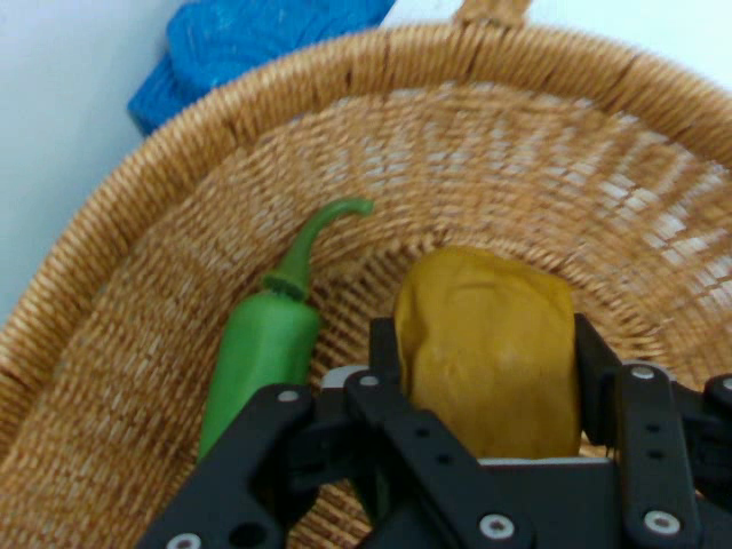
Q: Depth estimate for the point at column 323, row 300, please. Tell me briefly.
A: About 0.263 m.
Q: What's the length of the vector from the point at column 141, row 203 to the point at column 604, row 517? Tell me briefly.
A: Estimated: 0.156 m.
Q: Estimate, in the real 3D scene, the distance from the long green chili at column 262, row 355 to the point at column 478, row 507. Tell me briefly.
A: It comes to 0.137 m.
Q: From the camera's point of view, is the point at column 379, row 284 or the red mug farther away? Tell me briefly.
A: I can't see the red mug here.
